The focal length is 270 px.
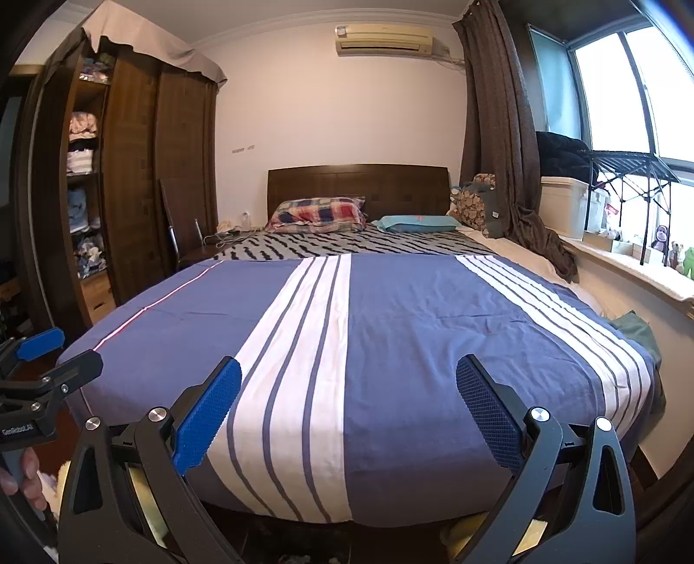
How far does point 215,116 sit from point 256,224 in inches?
45.64

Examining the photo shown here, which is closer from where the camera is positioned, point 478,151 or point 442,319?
point 442,319

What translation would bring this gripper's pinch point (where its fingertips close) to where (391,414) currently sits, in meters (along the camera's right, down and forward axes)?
(0.056, 0.127, 0.177)

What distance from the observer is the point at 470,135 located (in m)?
1.748

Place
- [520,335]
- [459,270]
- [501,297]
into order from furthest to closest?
[459,270] → [501,297] → [520,335]

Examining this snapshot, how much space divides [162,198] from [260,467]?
70.70 inches

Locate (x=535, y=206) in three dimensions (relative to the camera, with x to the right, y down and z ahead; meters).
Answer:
(1.104, -0.461, 1.225)

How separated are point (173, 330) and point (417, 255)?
3.044 ft

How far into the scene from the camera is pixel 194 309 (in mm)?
625

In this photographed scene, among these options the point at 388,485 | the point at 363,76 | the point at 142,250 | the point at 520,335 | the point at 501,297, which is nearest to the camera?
the point at 388,485

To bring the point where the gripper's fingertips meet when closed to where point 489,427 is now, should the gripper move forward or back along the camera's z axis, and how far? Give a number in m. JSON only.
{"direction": "back", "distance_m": 0.053}

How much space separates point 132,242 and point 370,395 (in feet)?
5.487

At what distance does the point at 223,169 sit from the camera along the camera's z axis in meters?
2.059

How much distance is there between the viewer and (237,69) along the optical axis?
1.725 m

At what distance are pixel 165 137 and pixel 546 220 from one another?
2504mm

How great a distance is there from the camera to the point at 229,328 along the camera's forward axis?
0.539 metres

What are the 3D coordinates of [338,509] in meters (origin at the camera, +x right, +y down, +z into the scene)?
(-0.012, 0.334, 0.296)

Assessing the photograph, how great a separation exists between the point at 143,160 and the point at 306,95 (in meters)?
1.396

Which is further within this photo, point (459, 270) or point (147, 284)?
point (147, 284)

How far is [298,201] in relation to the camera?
1830 millimetres

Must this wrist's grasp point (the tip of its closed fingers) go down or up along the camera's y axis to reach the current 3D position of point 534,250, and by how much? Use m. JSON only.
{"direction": "up", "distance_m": 0.216}

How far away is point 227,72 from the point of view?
1729 millimetres

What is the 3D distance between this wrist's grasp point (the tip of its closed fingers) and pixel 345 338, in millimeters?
363

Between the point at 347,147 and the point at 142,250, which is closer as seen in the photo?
the point at 142,250

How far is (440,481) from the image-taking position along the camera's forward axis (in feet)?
0.851

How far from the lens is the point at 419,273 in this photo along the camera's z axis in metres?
0.864

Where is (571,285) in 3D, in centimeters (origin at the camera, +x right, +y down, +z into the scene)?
(84.0, 0.0, 73.7)
